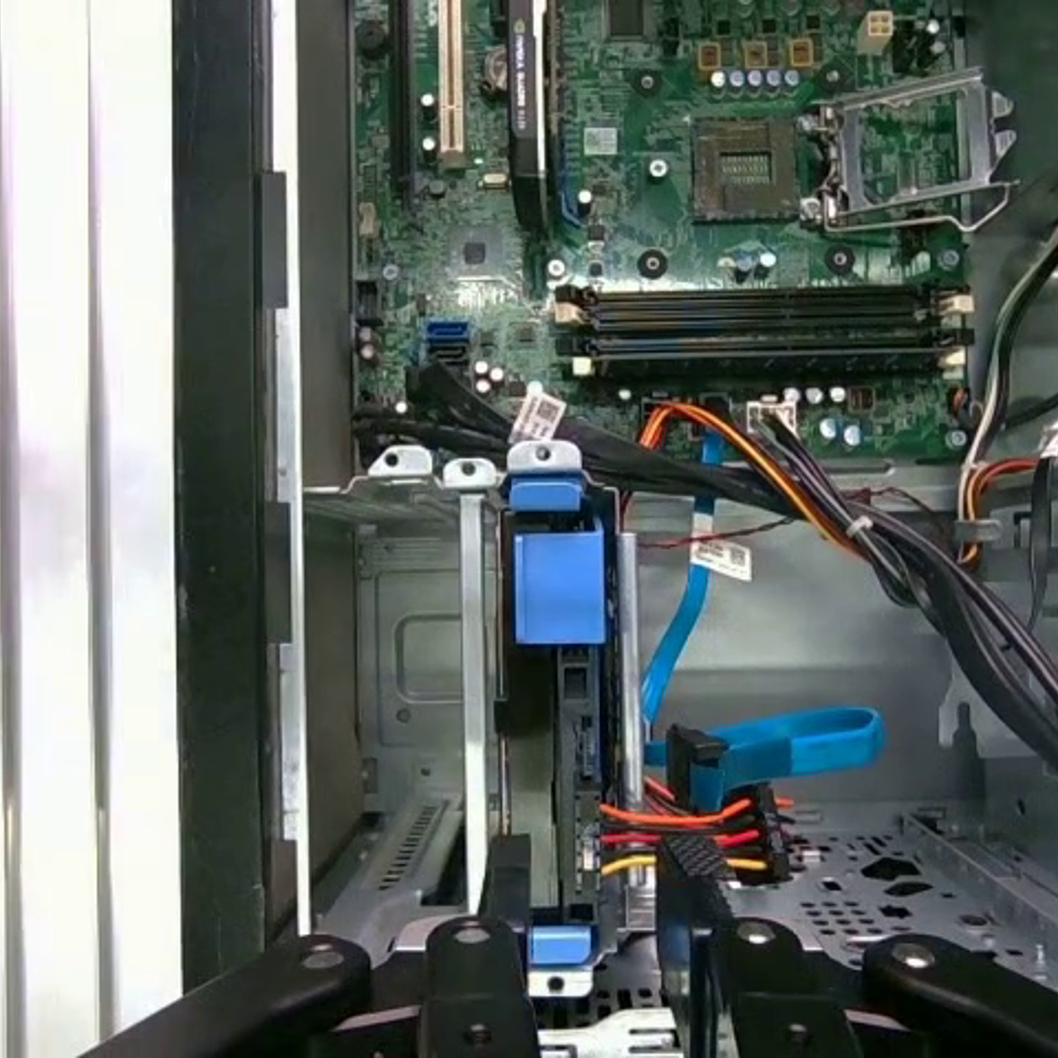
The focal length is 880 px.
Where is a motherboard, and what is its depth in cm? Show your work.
Pixel: (594, 177)
Edges: (355, 230), (959, 230)
Span in the image = 959 - 355 = 604 px
Real span ~ 24.3 cm
Depth = focal length * real span / span in the image = 880 * 24.3 / 604 = 35.4 cm
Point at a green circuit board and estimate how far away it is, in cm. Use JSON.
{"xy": [446, 252], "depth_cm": 35.5}
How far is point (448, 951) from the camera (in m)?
0.107
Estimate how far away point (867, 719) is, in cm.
21.5
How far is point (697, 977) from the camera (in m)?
0.122
